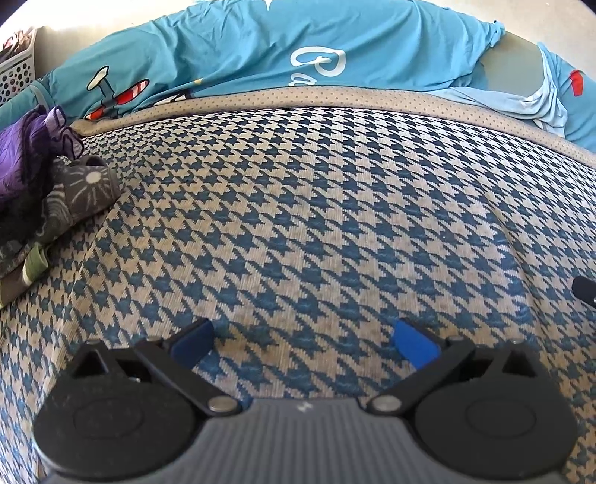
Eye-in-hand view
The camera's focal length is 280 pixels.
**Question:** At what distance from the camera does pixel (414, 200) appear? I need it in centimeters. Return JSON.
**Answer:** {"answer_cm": 21.1}

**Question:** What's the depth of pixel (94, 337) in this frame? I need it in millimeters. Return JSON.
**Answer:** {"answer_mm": 142}

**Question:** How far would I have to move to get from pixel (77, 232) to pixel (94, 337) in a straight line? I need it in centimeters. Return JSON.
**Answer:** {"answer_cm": 13.5}

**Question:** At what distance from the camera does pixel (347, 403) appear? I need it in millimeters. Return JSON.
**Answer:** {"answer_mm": 60}

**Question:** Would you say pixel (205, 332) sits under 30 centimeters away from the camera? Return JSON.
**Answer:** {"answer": true}

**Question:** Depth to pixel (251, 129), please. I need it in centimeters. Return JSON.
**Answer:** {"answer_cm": 29.2}

